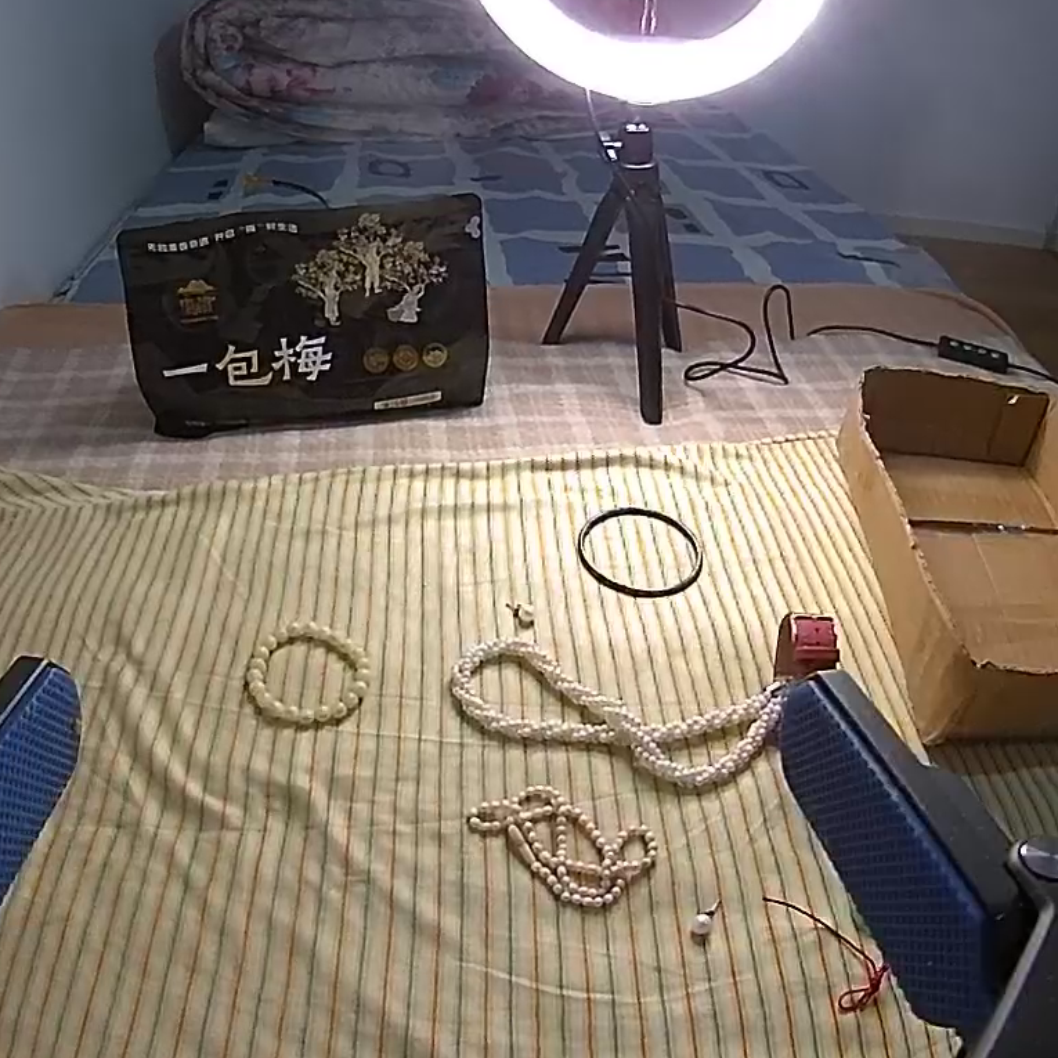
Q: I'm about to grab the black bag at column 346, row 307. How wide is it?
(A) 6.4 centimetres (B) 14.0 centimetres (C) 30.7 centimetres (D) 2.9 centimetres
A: B
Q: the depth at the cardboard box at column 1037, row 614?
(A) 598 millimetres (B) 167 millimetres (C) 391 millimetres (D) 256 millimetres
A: C
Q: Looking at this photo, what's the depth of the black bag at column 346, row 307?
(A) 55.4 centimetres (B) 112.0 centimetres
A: A
